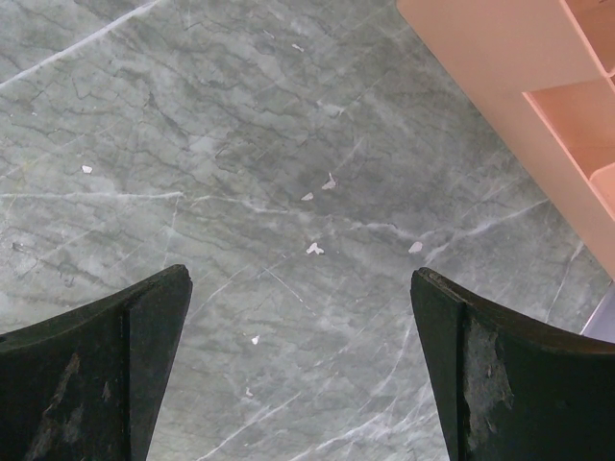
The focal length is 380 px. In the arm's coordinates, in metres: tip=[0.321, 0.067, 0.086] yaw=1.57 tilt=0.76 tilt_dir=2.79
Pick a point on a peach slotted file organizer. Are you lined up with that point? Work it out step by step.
Peach slotted file organizer: at (532, 61)
Going straight down, the gripper lands at: (268, 233)
Offset right in the image ≈ 0.124 m
Offset up in the image ≈ 0.092 m
Image right, in the arm's axes = (cos(yaw), sin(yaw)) = (cos(1.57), sin(1.57)) = (0.001, 1.000)
Image up, in the arm's axes = (-sin(yaw), cos(yaw)) = (-1.000, 0.001)
Move = offset right × image right + offset up × image up = 0.124 × (0.001, 1.000) + 0.092 × (-1.000, 0.001) = (-0.092, 0.124) m
New position = tip + move = (0.321, 0.067) + (-0.092, 0.124) = (0.229, 0.191) m
Length of the move = √((-0.092)² + 0.124²) = 0.154 m
Lined up (within 0.02 m)? 0.154 ≥ 0.02, so no
